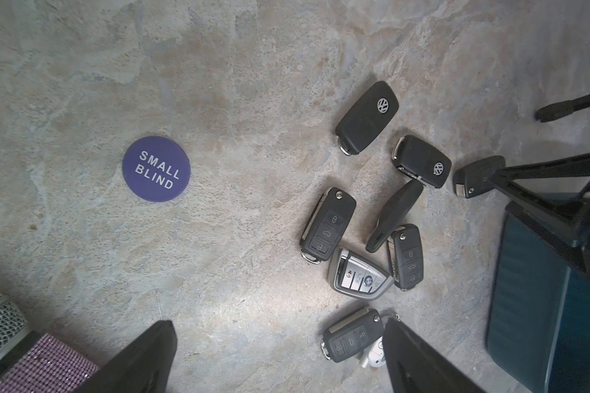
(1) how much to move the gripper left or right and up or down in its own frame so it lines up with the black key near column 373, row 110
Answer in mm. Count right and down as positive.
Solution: 82, -64
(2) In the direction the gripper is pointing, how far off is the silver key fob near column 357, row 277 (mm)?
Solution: 103
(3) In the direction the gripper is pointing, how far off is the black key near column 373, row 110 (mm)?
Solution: 150
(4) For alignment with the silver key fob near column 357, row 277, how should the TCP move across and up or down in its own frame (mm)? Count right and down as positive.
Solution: 75, 75
